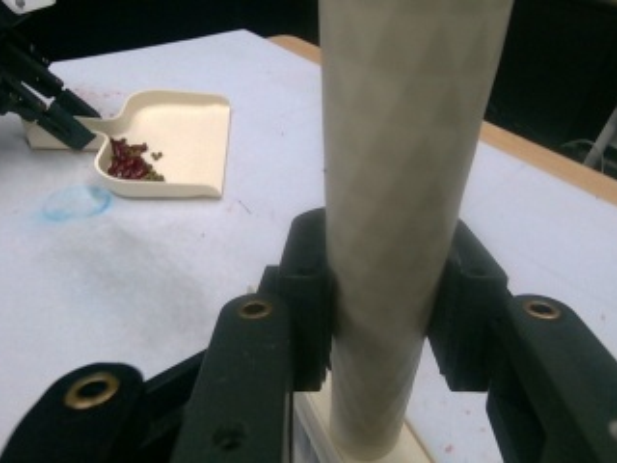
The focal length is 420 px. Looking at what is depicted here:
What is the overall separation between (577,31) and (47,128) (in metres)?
1.71

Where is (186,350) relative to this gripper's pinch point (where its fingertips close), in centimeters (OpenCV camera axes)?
(-9.1, 6.3, 14.6)

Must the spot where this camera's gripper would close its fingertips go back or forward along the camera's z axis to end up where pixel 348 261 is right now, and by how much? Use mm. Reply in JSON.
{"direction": "back", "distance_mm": 32}

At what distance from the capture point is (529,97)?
1.68m

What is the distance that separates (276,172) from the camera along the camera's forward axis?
403 mm

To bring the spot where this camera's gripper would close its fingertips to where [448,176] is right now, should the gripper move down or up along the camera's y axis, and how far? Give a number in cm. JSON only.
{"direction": "up", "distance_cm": 1.7}

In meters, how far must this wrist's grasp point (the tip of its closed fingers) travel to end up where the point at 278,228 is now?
0.24

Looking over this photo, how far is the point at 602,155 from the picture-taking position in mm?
1403

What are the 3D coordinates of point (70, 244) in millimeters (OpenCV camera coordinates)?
(-173, 9, 317)

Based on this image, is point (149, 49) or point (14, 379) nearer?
point (14, 379)

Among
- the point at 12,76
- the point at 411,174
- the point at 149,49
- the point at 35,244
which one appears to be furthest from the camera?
the point at 149,49

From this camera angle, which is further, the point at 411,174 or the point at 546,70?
the point at 546,70

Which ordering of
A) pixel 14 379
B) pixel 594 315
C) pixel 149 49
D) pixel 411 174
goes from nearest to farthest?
pixel 411 174, pixel 14 379, pixel 594 315, pixel 149 49

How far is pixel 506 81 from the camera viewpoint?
1779 mm

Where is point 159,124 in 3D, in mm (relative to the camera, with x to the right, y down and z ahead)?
(-154, -111, 447)

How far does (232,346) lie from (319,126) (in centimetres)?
43.8

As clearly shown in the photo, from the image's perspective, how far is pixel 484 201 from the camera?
39.1cm

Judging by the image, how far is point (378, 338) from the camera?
0.289 ft

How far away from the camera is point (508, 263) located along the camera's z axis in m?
0.33

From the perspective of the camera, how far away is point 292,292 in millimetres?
79

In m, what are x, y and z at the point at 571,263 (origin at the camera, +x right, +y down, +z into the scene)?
(0.220, 0.027, 0.333)

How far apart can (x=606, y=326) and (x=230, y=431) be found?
327 mm

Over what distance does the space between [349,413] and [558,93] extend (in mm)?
1828

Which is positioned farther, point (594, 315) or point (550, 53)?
point (550, 53)

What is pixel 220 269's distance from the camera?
0.31 metres

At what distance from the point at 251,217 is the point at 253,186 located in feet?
0.14

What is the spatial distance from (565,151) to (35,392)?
6.007ft
